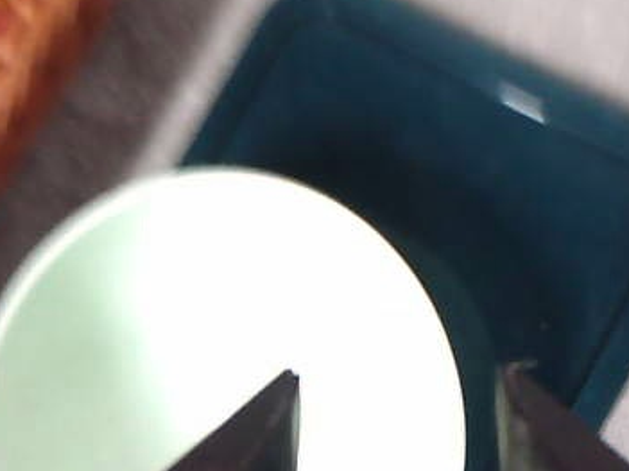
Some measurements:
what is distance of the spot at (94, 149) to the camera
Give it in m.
Looks like 0.298 m.
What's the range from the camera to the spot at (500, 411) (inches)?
Somewhere near 4.5 in.
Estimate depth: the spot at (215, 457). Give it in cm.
That's 9.8 cm.
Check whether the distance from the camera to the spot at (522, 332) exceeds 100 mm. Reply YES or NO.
YES
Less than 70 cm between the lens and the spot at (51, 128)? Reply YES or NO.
YES
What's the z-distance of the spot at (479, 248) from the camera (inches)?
About 10.0 in.
